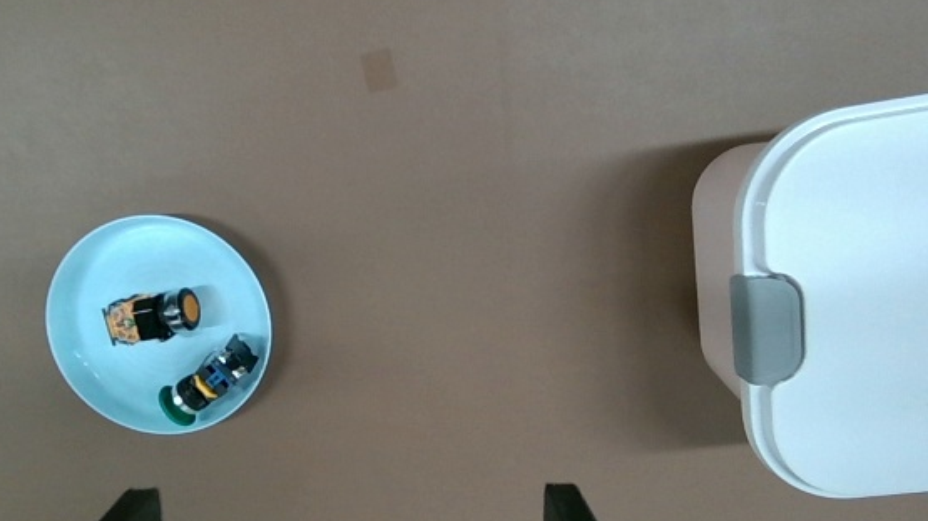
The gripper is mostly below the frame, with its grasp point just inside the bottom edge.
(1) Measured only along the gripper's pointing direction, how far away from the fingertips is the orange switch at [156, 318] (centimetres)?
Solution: 34.4
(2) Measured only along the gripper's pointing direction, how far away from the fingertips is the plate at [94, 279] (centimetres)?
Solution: 37.2
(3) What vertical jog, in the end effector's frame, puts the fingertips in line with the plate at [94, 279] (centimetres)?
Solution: 0.7 up
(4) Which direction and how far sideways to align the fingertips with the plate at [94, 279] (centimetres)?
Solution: 24.2 left
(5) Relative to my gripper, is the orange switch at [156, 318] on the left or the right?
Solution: left
